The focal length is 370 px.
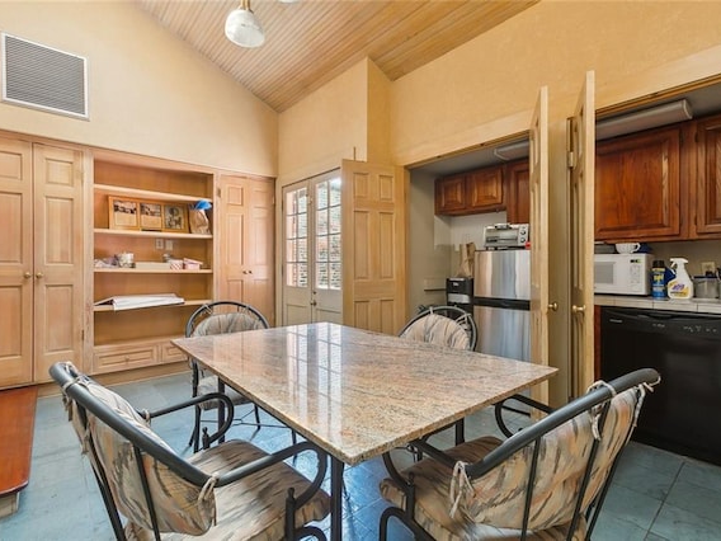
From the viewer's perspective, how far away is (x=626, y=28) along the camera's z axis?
2.28 meters

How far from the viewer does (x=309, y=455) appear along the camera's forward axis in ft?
7.49

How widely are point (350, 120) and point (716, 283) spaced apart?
3.23 metres

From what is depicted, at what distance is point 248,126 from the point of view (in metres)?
4.45

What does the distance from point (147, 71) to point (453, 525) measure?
4.59 m

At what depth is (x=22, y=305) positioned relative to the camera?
10.3 ft

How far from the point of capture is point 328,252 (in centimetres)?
384

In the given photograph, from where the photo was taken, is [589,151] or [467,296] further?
[467,296]

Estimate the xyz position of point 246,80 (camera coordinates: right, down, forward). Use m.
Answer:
(-1.35, -2.25, 4.30)

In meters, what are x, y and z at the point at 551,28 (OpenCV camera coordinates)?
(1.33, -1.69, 2.58)

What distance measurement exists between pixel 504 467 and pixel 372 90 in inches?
140

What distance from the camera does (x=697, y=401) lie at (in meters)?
2.26

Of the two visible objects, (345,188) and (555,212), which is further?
(345,188)

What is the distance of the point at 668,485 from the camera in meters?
2.01

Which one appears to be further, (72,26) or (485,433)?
(72,26)

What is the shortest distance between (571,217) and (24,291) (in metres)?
4.50

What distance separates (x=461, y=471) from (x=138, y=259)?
431cm

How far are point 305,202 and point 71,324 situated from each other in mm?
2595

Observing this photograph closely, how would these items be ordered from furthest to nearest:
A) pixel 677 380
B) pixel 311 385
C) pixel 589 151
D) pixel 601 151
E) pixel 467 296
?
pixel 467 296
pixel 601 151
pixel 677 380
pixel 589 151
pixel 311 385

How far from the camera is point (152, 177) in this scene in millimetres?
4147

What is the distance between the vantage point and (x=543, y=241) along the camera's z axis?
2234mm

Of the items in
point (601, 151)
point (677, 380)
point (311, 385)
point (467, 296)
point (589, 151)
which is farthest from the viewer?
point (467, 296)

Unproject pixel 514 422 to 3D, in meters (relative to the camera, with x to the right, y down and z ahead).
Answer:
(1.17, 1.15, 2.80)
